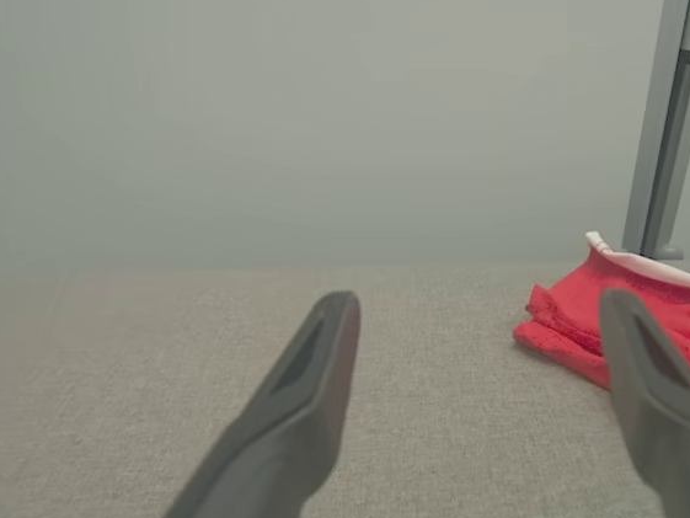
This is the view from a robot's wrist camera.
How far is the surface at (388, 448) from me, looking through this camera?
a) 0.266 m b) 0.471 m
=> a
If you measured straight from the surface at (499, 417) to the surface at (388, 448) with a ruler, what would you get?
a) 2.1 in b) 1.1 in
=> a
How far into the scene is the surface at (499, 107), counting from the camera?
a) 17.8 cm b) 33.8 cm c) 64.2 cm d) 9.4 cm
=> c
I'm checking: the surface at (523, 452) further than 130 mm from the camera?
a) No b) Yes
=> b
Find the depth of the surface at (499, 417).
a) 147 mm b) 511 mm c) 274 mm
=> c
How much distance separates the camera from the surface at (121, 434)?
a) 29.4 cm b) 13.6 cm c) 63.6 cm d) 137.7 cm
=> a
